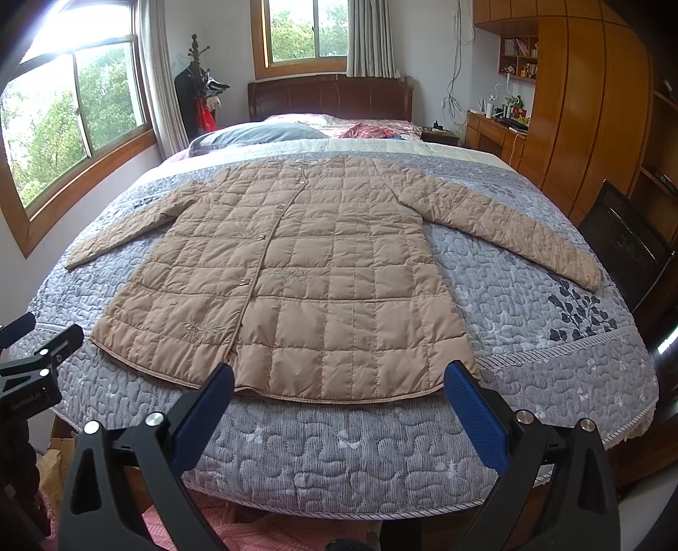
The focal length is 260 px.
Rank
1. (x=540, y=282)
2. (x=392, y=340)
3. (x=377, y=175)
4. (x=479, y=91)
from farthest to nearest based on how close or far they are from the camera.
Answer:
(x=479, y=91) > (x=377, y=175) > (x=540, y=282) > (x=392, y=340)

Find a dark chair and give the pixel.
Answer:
(626, 250)

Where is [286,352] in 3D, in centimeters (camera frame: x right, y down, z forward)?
(-5.5, 6.5, 26.2)

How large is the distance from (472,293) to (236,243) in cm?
36.2

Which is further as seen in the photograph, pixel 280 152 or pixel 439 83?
pixel 439 83

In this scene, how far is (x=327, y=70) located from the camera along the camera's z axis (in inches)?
81.40

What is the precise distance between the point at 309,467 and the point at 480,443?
181mm

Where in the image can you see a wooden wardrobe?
[589,106]

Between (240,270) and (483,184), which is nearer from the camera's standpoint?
(240,270)

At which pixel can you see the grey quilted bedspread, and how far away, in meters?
[529,305], 0.313 meters

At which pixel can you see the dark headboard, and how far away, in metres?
(331,98), 2.240 metres

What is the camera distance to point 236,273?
1.117ft

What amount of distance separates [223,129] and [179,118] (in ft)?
3.65

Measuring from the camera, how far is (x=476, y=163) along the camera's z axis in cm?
65.8

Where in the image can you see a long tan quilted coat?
(293, 279)

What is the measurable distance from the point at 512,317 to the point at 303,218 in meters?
0.36

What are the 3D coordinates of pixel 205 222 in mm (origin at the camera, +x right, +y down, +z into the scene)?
(-251, -124, 431)

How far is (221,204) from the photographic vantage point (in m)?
0.48

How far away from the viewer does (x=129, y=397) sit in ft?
0.74

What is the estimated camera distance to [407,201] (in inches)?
17.98

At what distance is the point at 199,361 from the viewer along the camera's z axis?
0.25 meters

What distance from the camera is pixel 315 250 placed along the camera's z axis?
36.7 centimetres
